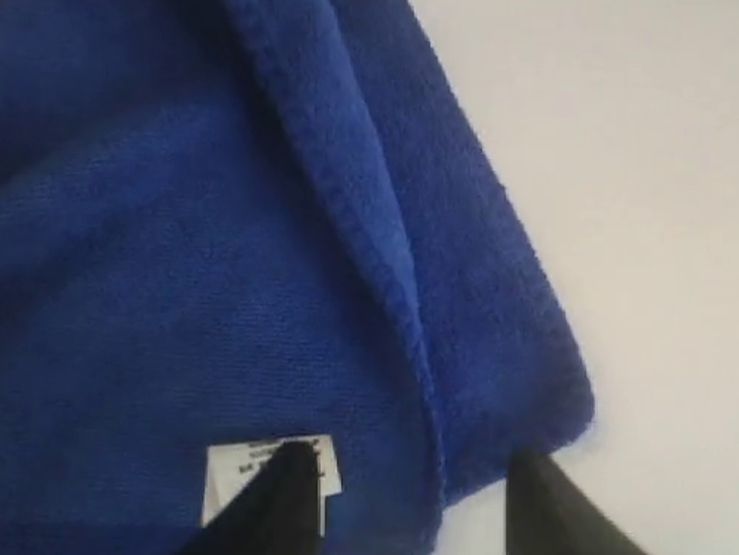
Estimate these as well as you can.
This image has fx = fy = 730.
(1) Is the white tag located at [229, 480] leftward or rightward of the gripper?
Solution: Compared with the jaws, the white tag located at [229, 480] is off to the left.
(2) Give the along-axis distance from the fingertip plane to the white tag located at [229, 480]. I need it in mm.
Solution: The forward offset of the white tag located at [229, 480] from the gripper's fingertips along the gripper's pointing direction is 31 mm.
